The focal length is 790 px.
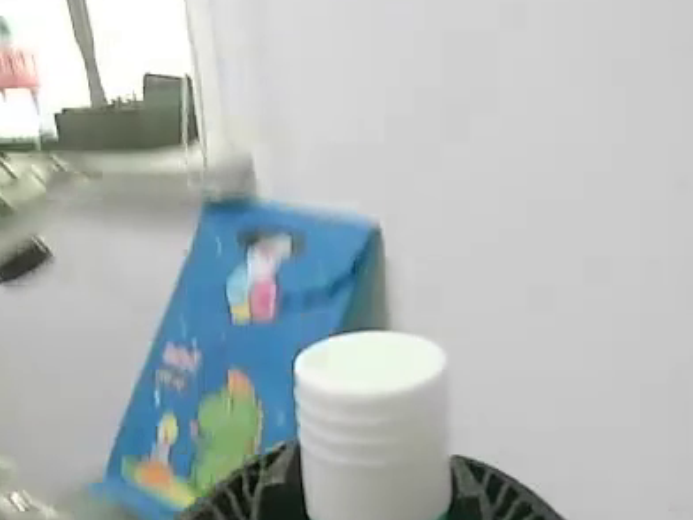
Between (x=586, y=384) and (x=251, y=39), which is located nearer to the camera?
(x=586, y=384)

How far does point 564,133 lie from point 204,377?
1.118ft

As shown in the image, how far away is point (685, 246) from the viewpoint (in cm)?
46.8

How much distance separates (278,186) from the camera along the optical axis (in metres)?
0.673

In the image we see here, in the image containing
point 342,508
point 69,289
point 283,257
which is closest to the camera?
point 342,508

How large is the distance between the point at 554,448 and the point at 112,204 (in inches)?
18.73

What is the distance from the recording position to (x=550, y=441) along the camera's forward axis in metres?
0.558

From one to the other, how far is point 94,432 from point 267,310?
1.241ft

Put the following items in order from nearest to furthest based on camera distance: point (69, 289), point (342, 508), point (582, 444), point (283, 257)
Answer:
point (342, 508)
point (582, 444)
point (283, 257)
point (69, 289)

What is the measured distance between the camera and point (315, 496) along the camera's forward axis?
114 millimetres

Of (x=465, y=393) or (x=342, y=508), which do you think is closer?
(x=342, y=508)

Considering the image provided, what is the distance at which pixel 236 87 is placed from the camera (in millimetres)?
683

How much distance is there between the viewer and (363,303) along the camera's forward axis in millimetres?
623

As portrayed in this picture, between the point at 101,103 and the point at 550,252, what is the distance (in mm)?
486

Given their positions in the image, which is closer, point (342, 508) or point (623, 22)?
point (342, 508)

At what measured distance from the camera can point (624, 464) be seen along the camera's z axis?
1.714ft

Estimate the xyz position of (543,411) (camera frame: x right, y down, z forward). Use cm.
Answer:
(14.1, 10.8, 55.6)

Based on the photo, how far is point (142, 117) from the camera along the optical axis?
772 millimetres

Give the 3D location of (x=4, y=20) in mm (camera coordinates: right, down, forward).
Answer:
(-438, -307, 1110)

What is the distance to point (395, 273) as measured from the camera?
615 millimetres

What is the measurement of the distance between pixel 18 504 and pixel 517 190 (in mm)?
411

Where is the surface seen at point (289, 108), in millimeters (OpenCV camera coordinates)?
(-45, -119, 650)
